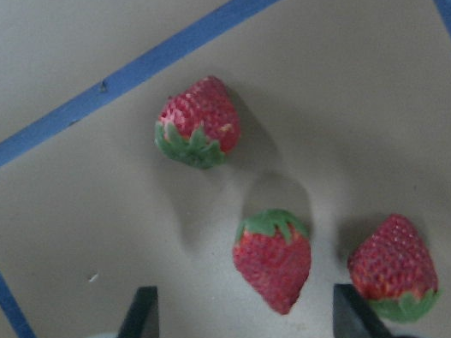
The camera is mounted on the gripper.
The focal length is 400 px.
The small red strawberry at pixel <270, 251> within 0.04m of the fingers' ends? Yes or no?

yes

